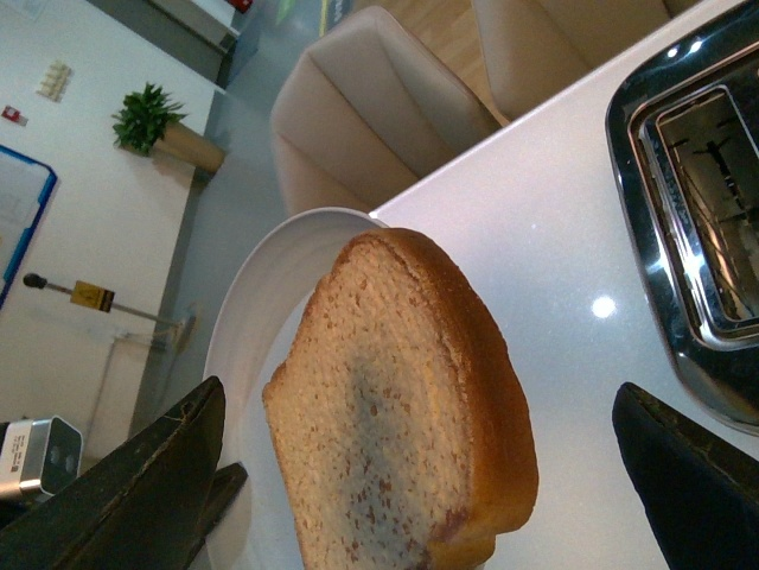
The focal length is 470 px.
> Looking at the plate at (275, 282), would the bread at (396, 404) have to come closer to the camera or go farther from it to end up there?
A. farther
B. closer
A.
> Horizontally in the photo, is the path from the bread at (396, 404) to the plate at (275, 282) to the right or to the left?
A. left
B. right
A.
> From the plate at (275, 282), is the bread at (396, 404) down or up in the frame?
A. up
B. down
B.
